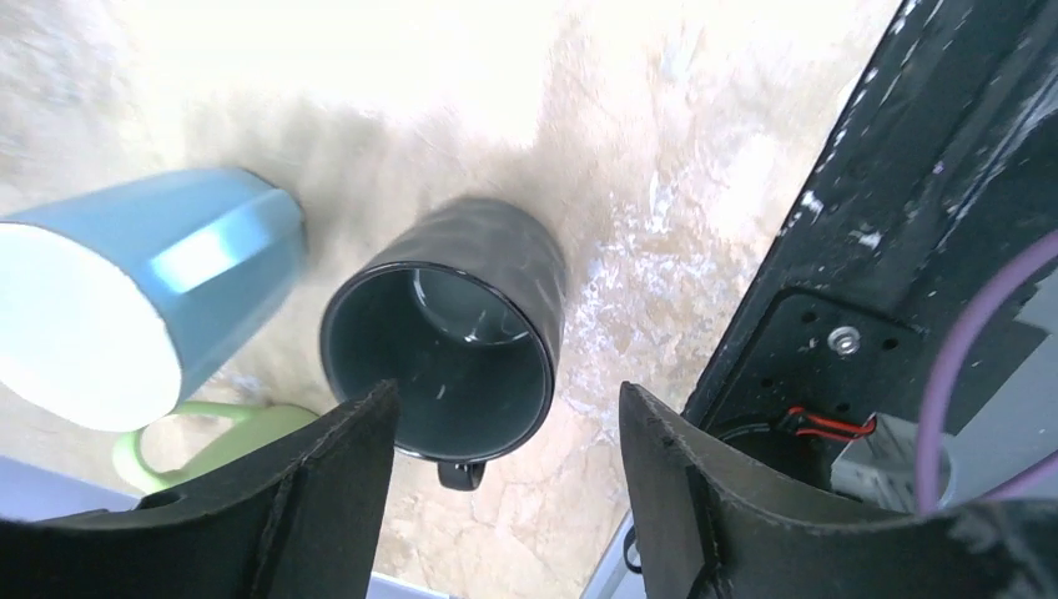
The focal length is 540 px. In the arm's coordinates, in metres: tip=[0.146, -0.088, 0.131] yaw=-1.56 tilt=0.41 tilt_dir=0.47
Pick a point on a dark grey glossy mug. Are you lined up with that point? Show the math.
Dark grey glossy mug: at (442, 321)
Going straight down, the gripper lands at: (537, 316)
Error right in the picture ≈ -0.063 m
Error up in the picture ≈ -0.049 m
Picture right, in the arm's axes = (cos(yaw), sin(yaw)) = (cos(-1.56), sin(-1.56)) = (0.011, -1.000)
Picture up, in the arm's axes = (-sin(yaw), cos(yaw)) = (1.000, 0.011)
Move = error right · picture right + error up · picture up = -0.063 · (0.011, -1.000) + (-0.049) · (1.000, 0.011) = (-0.050, 0.062) m
Goal = tip + move = (0.146, -0.088) + (-0.050, 0.062) = (0.096, -0.026) m
Length of the move = √((-0.050)² + 0.062²) = 0.080 m
Lined up (within 0.02 m)? 0.080 ≥ 0.02, so no
